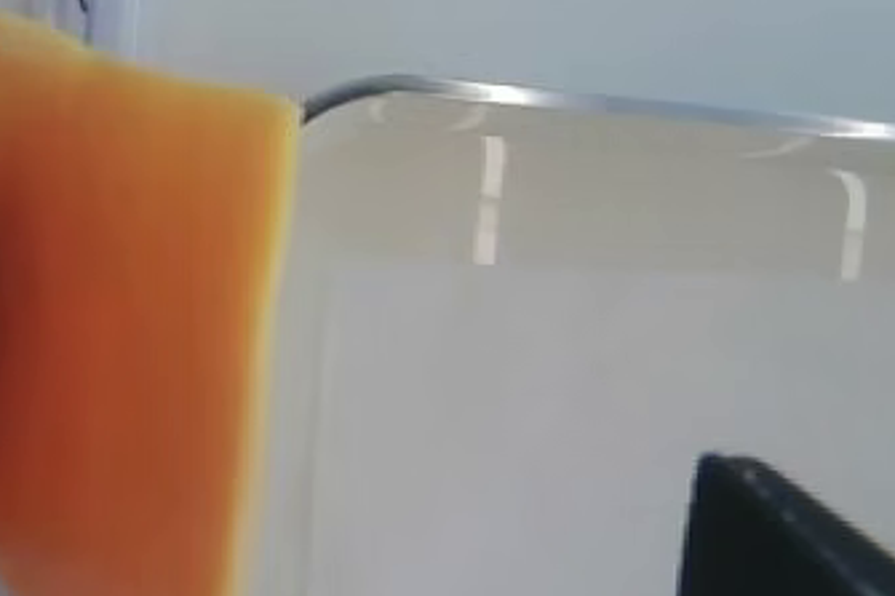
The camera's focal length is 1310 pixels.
**Question:** Tell the distance of the fingers tips to the cheese seen at (121,185).
**Answer:** About 6 cm

